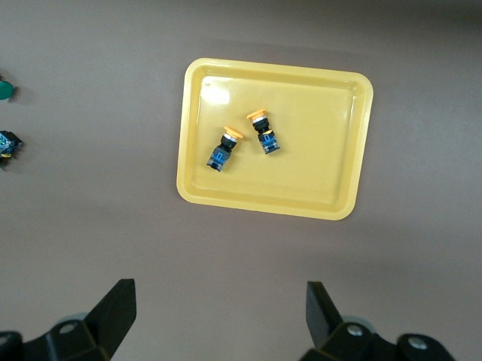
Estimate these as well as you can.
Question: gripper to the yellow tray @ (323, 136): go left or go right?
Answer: right

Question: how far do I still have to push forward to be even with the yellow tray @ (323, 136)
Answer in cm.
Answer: 39.6

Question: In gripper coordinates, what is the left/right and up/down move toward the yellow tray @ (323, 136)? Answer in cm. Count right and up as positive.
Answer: [16.6, 9.9]

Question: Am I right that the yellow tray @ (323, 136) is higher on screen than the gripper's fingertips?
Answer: yes

